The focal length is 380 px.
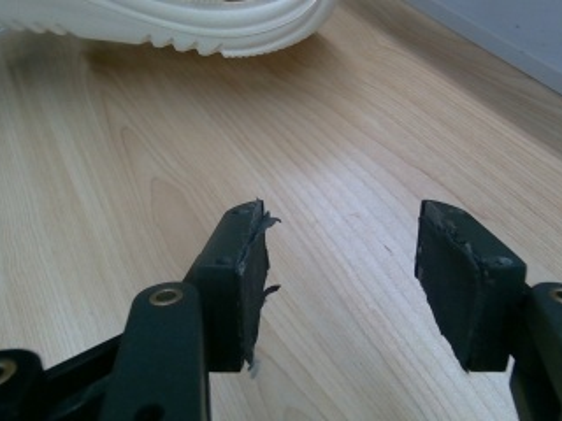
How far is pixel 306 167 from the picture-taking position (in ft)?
0.735

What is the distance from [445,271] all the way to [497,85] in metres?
0.190

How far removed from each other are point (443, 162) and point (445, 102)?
4.5 centimetres

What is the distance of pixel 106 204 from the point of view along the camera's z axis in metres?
0.248

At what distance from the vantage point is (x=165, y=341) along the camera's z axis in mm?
61

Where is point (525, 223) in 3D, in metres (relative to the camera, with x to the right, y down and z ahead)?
(0.120, 0.006, 0.176)

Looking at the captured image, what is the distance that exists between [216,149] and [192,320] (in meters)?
0.194

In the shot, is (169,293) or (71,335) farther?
(71,335)

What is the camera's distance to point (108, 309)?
0.689 feet

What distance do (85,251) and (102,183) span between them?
0.049m

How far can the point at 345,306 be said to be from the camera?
0.589 ft

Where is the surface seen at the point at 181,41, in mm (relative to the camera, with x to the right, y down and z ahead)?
(-60, -103, 237)

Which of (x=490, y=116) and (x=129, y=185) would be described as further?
(x=129, y=185)

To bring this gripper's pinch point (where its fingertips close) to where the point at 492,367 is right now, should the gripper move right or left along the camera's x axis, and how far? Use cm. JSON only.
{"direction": "right", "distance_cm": 2.5}

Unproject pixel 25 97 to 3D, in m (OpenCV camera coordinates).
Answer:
(-0.208, -0.093, 0.327)

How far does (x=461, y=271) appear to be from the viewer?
0.246ft

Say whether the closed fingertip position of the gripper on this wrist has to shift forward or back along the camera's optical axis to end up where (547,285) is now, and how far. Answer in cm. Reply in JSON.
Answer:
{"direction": "back", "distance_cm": 4.5}

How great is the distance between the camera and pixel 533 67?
21.4 cm

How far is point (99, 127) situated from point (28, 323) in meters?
0.140

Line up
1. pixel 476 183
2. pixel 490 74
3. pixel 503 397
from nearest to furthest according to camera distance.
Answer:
pixel 503 397, pixel 476 183, pixel 490 74

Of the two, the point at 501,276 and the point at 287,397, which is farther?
the point at 287,397

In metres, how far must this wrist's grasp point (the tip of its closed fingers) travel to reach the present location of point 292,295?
0.086

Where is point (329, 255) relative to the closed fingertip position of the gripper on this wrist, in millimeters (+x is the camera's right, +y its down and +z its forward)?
(7, 16, 83)

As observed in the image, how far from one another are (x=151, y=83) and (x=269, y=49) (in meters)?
0.111

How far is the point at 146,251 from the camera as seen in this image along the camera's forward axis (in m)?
0.222

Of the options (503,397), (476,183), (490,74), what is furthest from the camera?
(490,74)

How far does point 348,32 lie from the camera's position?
27.5 centimetres
